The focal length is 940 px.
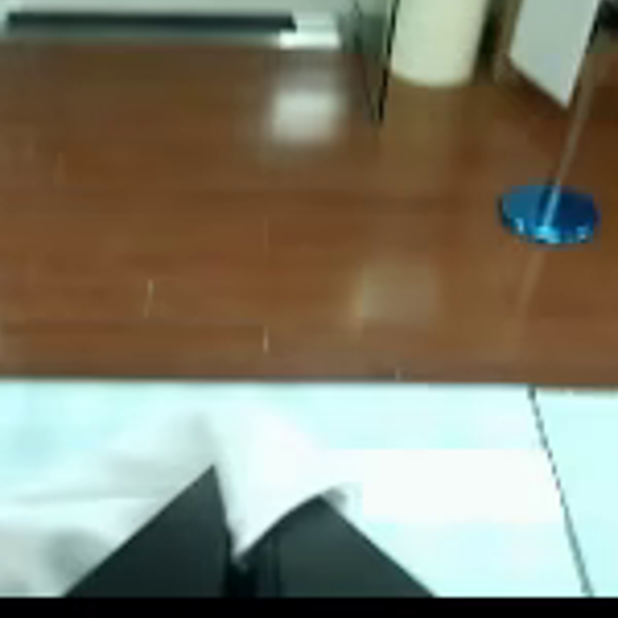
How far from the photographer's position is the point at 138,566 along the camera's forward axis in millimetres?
138

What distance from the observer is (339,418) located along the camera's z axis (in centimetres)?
86.7

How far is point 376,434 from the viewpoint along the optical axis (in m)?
0.856

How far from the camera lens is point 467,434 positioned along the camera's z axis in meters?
0.865

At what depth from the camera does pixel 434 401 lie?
35.13 inches

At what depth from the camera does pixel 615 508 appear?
0.805 metres
